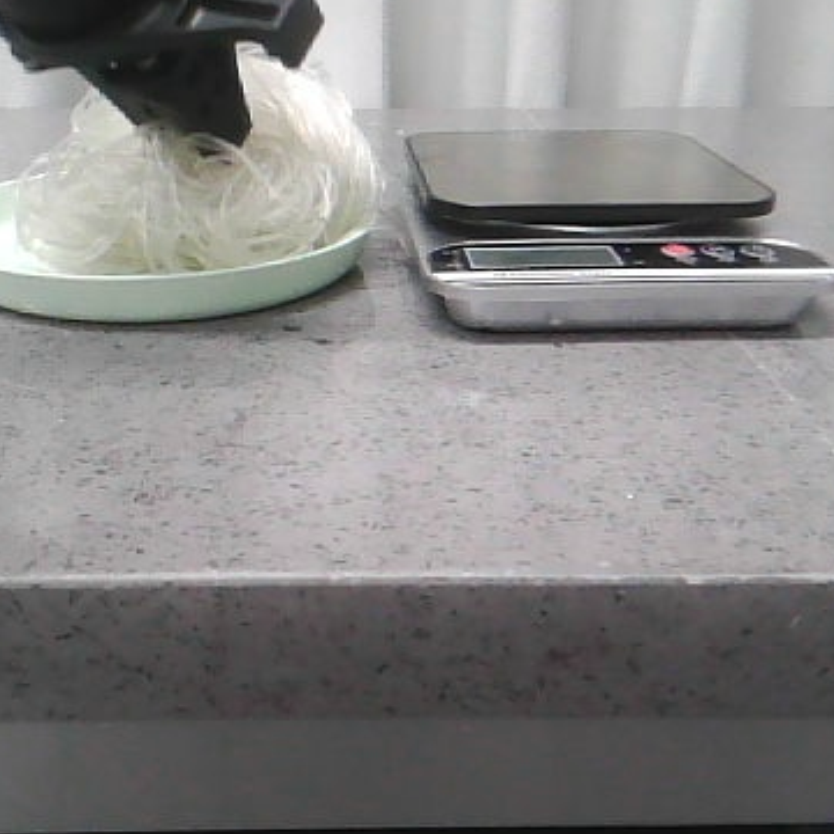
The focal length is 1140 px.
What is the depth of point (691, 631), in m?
0.27
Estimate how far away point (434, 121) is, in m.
0.92
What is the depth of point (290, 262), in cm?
41.6
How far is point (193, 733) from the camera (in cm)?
29.7
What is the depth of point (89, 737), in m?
0.30
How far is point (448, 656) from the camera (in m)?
0.27
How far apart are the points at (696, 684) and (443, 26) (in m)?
0.73
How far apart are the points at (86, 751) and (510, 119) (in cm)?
65.8
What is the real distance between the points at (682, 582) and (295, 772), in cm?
11.4
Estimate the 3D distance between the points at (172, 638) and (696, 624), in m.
0.12
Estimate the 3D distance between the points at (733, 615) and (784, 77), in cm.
76.5
